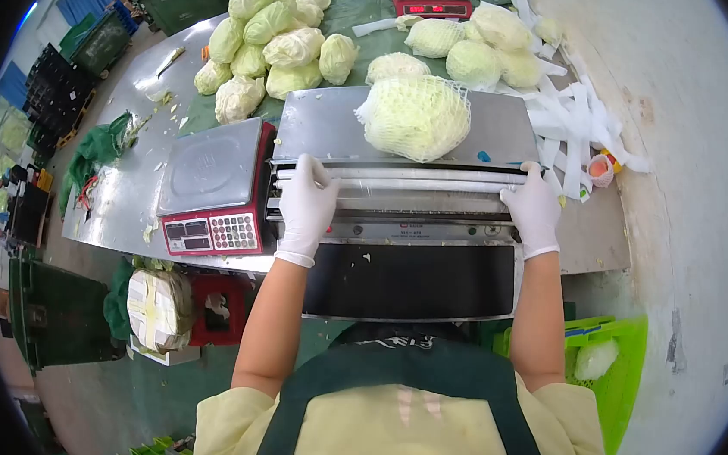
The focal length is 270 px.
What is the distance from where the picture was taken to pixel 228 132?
22.15 inches

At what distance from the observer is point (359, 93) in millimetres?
469

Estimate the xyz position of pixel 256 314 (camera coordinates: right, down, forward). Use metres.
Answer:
(-0.140, 0.114, 0.312)

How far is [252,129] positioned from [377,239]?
387mm

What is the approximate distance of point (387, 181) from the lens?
1.374 feet

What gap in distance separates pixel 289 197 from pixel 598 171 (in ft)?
2.58

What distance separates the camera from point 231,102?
617mm

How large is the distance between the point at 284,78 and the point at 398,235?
20.72 inches

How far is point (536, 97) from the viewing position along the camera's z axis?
0.57m

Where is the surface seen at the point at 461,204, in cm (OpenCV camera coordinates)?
(15.4, -3.6, 39.7)

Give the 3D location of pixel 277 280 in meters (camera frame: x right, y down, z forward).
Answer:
(-0.109, 0.066, 0.317)

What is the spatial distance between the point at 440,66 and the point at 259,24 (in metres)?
0.55

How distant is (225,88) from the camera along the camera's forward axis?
24.14 inches

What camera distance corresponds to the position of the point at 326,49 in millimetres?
563

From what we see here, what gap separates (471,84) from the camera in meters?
0.59

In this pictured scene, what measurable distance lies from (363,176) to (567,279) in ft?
2.95

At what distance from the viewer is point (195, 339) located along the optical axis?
34.33 inches

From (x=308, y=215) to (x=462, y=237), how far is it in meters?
0.27

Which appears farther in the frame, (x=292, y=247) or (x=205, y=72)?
(x=205, y=72)

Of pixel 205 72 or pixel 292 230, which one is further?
pixel 205 72
